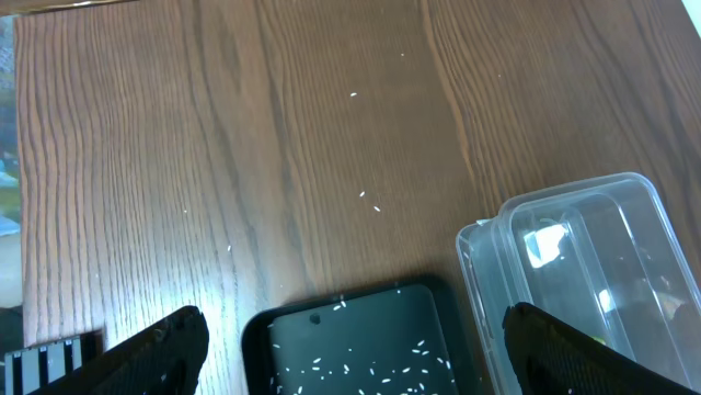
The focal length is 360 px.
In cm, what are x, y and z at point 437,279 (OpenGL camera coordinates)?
(8.2, -7.9, -34.8)

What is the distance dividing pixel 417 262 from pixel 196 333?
27.8 centimetres

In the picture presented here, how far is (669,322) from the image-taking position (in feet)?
0.926

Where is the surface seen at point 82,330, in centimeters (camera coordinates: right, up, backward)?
(-24.2, -11.8, -31.4)

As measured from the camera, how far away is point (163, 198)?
1.137 ft

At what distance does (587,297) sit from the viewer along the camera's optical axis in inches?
13.72

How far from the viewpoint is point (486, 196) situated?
37.1cm

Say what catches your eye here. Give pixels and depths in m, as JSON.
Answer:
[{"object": "tub", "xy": [593, 273], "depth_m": 0.350}]

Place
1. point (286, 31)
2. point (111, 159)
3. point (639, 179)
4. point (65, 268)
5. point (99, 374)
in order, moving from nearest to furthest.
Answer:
1. point (99, 374)
2. point (639, 179)
3. point (65, 268)
4. point (111, 159)
5. point (286, 31)

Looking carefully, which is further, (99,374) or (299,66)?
(299,66)

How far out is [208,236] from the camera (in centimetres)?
34.2

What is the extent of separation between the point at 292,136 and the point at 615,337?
37.1 centimetres

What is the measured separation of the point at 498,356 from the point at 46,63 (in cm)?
54.1

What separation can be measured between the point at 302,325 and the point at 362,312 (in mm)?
56

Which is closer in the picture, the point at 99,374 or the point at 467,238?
the point at 99,374

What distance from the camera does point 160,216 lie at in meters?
0.342

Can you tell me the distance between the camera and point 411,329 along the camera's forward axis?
335 millimetres

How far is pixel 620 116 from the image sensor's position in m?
0.404
